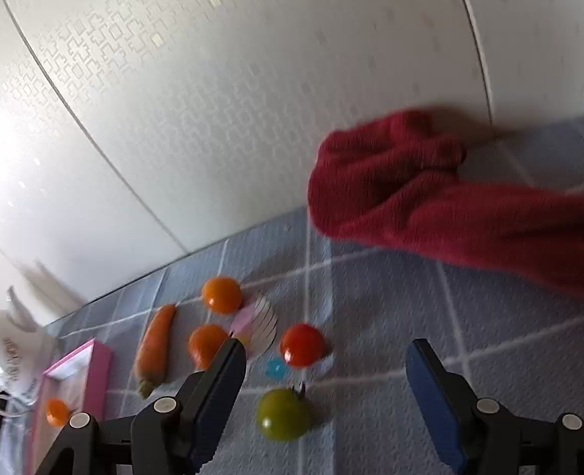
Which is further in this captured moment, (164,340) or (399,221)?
(164,340)

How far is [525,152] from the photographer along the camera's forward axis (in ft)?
0.741

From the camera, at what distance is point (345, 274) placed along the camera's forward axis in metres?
0.237

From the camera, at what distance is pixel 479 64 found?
21.9 centimetres

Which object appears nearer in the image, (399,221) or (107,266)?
(399,221)

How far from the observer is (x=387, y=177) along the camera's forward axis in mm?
202

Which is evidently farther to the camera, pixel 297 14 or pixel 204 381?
pixel 297 14

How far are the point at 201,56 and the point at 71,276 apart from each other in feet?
1.416

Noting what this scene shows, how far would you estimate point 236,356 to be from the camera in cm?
10.5

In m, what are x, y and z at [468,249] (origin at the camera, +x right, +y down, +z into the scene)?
(0.105, 0.006, 0.166)

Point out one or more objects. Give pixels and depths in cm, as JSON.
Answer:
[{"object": "green tomato", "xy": [283, 414], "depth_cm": 15.0}, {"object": "red cloth", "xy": [508, 230], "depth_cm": 14.5}, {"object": "red tomato", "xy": [302, 344], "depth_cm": 18.7}]

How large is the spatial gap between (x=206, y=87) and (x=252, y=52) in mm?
53

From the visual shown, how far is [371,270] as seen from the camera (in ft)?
0.746

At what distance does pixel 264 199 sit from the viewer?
338 millimetres

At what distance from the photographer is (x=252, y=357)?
0.224 metres

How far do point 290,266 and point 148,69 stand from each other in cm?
23.3

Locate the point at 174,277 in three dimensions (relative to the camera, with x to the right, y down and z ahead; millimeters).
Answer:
(-147, 47, 368)

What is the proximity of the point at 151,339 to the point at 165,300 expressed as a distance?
0.077m
